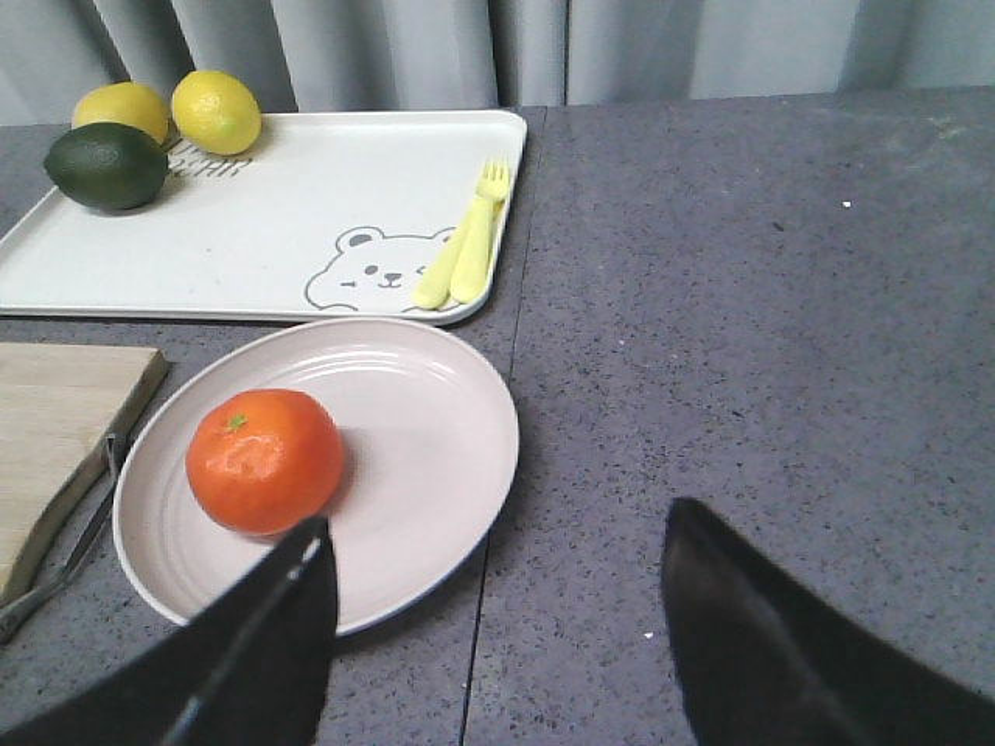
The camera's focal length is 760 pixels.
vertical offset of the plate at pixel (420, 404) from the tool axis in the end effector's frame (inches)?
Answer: The up/down move of the end effector in its own frame that lines it up with the plate at pixel (420, 404) is 4.1 in down.
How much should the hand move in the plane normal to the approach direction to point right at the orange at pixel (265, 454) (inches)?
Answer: The gripper should go 4.2 in left and 3.6 in down.
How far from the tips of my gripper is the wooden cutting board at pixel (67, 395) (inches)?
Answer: The gap is 16.4 in.
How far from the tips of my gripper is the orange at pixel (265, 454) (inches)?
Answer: The gap is 9.9 in.
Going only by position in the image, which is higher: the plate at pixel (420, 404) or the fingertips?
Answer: In the image, the plate at pixel (420, 404) appears higher than the fingertips.
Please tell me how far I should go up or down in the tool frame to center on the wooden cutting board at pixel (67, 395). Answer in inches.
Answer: Move 4.3 in down.
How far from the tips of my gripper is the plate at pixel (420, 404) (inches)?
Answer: The gap is 12.3 in.
